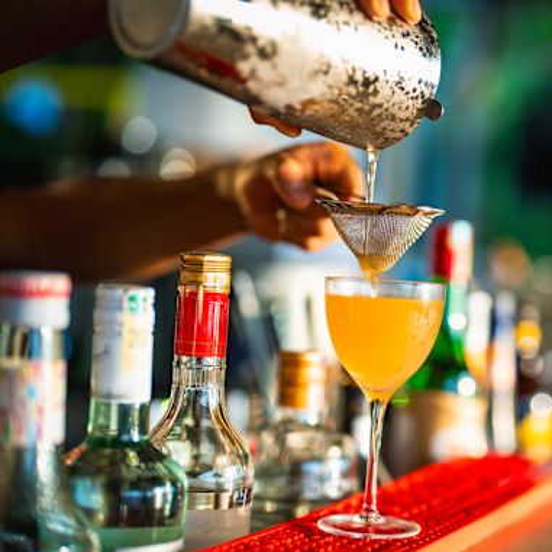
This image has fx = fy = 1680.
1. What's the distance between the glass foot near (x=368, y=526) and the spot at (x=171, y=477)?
about 0.185 metres
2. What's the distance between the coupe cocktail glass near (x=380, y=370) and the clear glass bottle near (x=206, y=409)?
about 0.137 metres
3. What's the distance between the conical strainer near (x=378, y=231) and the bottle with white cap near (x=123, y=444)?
about 0.250 metres
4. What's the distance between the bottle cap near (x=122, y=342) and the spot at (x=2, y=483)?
about 0.105 metres
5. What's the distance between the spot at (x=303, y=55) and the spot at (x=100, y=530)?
about 0.290 metres
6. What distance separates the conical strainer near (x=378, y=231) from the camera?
about 1.112 metres
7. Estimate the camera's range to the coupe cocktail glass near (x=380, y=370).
about 1.140 metres
